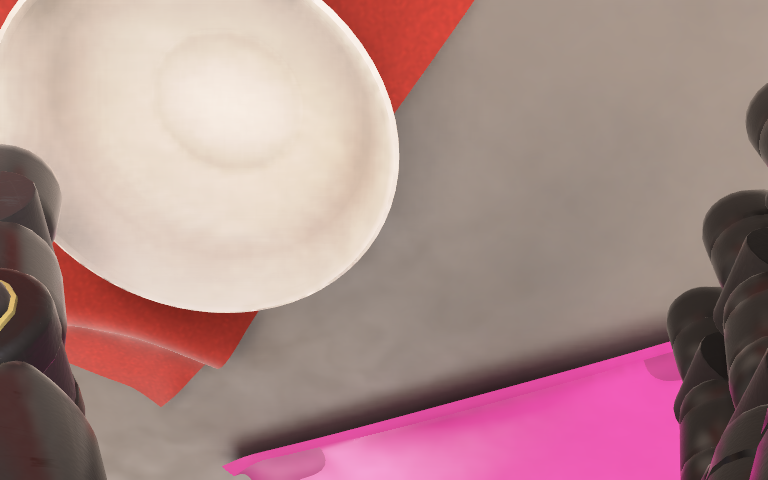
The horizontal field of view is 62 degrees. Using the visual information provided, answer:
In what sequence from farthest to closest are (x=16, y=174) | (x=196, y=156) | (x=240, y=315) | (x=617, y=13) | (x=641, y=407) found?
(x=641, y=407)
(x=240, y=315)
(x=196, y=156)
(x=617, y=13)
(x=16, y=174)

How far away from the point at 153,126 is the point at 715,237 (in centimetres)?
17.8

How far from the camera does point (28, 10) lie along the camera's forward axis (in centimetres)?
16.1

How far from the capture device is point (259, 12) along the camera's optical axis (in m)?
0.195

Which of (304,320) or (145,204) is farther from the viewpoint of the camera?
(304,320)

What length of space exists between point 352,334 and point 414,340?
0.028m

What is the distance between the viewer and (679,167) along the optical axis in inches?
9.37

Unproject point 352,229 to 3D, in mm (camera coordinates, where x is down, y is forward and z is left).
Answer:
(-3, 206, 10)

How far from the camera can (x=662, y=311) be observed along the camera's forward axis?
0.276 m

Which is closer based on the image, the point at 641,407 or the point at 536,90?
the point at 536,90

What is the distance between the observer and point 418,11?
8.12 inches

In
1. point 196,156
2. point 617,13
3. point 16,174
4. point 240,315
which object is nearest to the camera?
point 16,174

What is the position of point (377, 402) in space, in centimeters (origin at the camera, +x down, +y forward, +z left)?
(7.9, 30.9, 0.3)

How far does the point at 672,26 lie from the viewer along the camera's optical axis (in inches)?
8.25

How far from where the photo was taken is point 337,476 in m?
0.330

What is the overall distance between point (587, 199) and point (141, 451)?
256mm

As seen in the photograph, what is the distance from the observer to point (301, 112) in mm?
218

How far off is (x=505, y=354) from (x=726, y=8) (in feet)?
0.536

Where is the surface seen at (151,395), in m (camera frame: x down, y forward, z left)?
(0.075, 0.304, 0.112)

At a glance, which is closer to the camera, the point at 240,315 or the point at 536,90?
the point at 536,90

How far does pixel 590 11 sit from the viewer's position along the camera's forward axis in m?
0.207

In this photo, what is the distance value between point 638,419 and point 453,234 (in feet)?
0.446
